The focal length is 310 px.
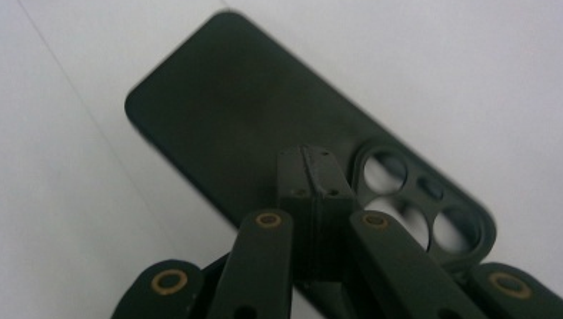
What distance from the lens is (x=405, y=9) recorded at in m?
0.166

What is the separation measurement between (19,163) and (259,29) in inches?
5.43

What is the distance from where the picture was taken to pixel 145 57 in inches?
6.41

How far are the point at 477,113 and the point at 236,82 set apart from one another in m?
0.117

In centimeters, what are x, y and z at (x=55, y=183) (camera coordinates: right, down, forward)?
(-11.1, 1.2, 14.8)

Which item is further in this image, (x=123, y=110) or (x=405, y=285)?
(x=123, y=110)

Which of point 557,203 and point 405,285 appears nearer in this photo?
point 405,285

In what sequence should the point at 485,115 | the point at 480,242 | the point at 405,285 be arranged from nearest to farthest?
the point at 405,285 → the point at 480,242 → the point at 485,115

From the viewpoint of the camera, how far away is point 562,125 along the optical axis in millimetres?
149

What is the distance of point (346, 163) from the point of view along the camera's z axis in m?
0.138

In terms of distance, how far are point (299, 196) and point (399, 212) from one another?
0.080m

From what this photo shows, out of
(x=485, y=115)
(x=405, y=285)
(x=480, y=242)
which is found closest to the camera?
(x=405, y=285)

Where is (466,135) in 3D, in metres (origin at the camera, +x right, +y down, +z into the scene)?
(0.088, -0.012, 0.149)

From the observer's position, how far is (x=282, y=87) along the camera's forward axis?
0.147 m

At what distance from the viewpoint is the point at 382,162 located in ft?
0.467

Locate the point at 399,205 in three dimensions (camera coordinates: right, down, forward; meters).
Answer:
(0.052, 0.020, 0.139)

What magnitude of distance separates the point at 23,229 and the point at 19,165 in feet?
0.106

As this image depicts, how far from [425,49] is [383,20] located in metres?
0.026

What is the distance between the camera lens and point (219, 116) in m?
0.144

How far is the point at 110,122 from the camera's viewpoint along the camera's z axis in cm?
15.5

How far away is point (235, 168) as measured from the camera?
137 millimetres

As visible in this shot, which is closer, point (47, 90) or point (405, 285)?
point (405, 285)
